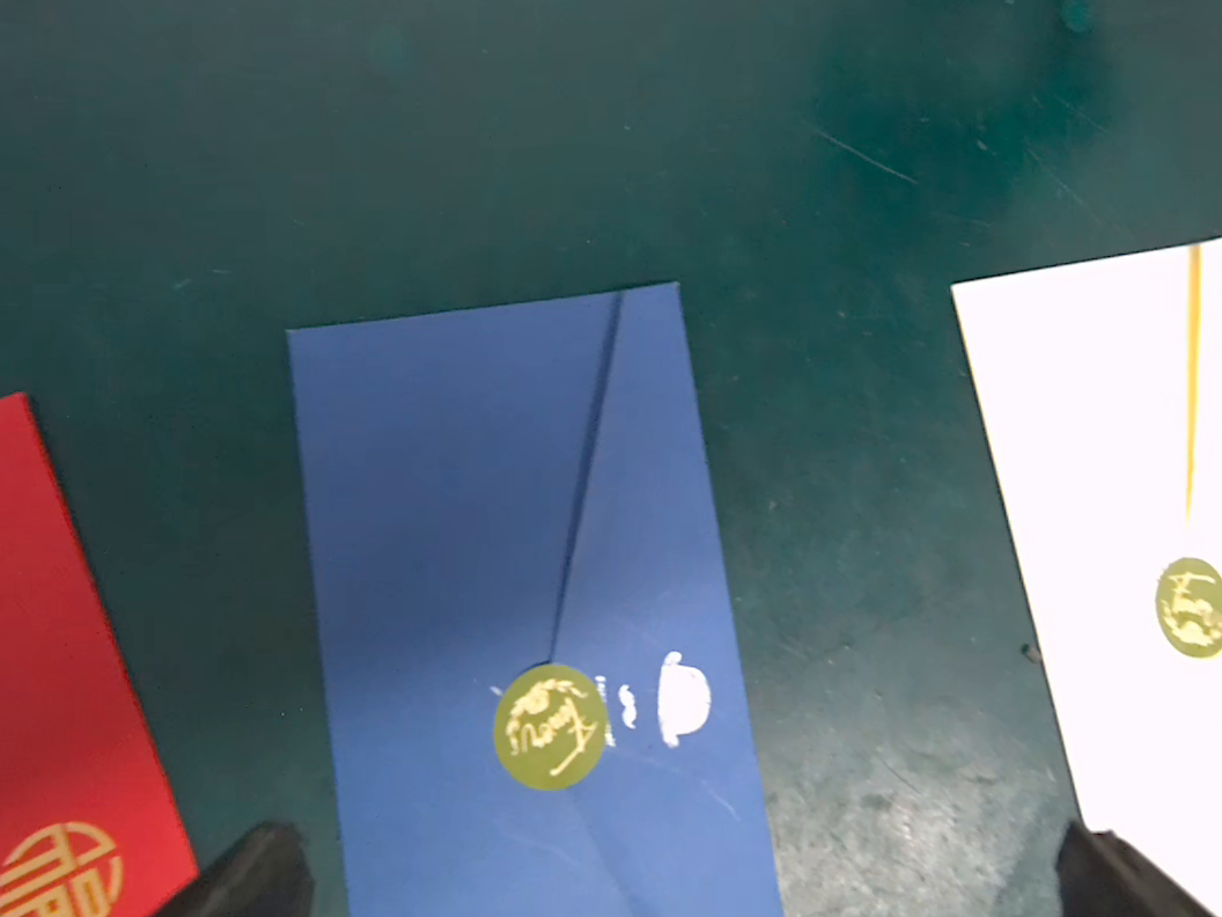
**With the gripper opened to 2 centimetres, will the seal at pixel x=551, y=728 fit between the fingers?**
No

**How far back from the lens is the seal at pixel x=551, y=728? Use centimeters. Tell me briefly.**
20.8 centimetres from the camera.

